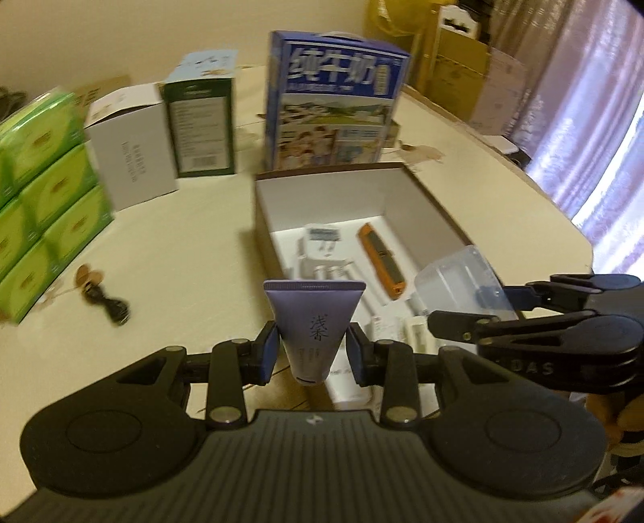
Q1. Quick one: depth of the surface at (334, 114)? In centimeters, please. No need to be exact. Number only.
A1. 48

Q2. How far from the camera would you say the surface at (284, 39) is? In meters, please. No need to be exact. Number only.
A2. 0.35

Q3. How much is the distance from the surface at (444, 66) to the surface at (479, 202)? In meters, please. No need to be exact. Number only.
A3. 0.74

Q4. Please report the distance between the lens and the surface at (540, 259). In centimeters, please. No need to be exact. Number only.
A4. 54

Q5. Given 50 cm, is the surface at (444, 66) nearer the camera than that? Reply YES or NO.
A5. NO

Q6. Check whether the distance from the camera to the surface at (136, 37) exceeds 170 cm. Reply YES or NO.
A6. NO

